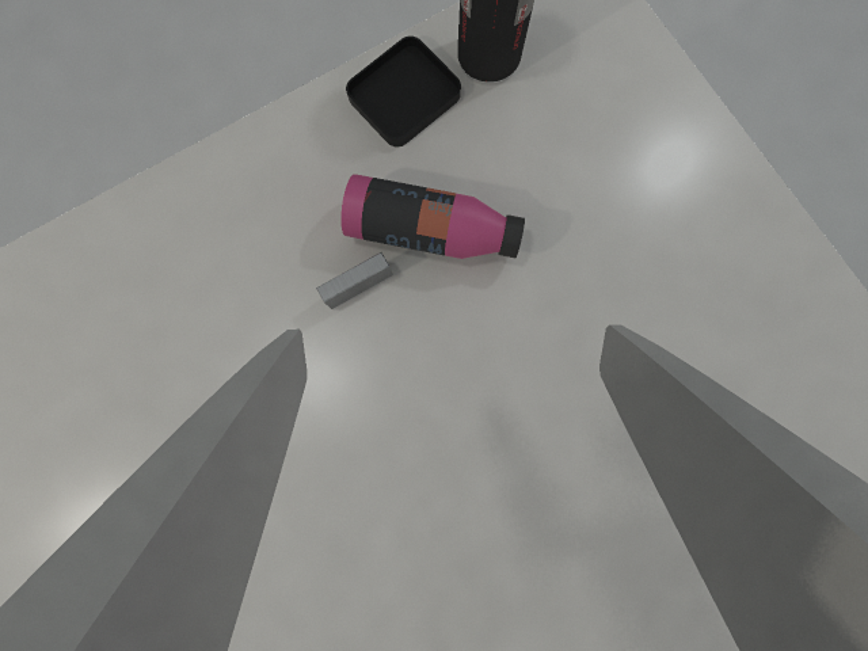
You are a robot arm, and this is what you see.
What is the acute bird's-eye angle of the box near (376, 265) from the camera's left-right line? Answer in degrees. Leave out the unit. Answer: 30
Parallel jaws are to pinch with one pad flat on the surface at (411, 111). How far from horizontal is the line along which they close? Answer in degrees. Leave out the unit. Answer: 90
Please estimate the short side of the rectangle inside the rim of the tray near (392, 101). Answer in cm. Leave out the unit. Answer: 6.4
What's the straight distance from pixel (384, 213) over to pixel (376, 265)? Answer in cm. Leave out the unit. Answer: 3.7
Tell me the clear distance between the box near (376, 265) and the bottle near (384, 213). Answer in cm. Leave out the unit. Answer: 0.8
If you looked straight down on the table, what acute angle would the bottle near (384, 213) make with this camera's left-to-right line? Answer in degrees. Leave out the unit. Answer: 12
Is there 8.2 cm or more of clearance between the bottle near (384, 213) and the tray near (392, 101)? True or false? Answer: false
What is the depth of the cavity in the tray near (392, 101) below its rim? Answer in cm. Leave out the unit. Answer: 0.9
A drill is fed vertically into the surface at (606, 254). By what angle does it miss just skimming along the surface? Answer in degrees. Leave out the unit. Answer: 90
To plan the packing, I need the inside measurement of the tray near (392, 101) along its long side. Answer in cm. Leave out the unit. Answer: 7.3
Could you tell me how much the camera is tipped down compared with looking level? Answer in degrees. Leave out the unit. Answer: 81
